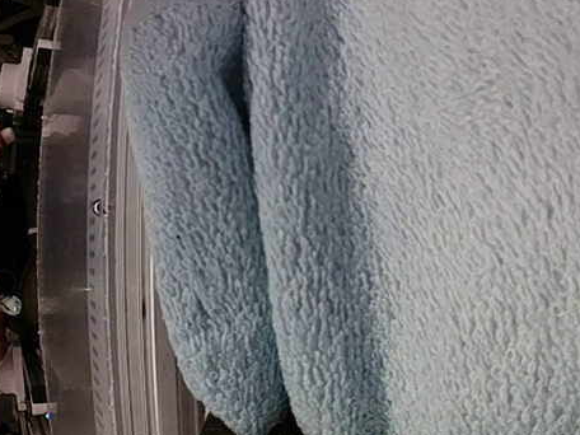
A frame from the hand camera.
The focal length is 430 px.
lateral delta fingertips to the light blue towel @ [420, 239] right: 2.7 cm
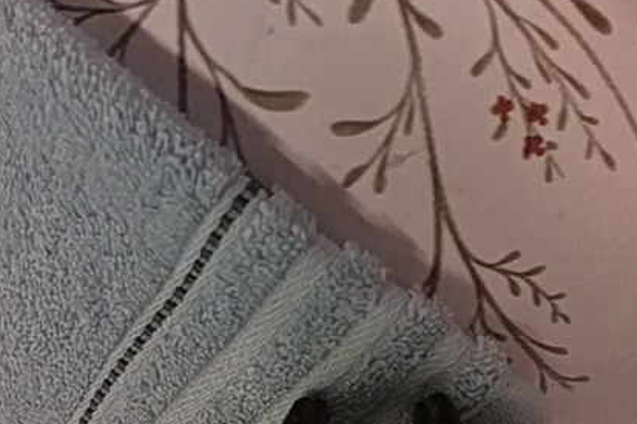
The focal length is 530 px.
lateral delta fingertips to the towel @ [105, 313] left: 4.8 cm
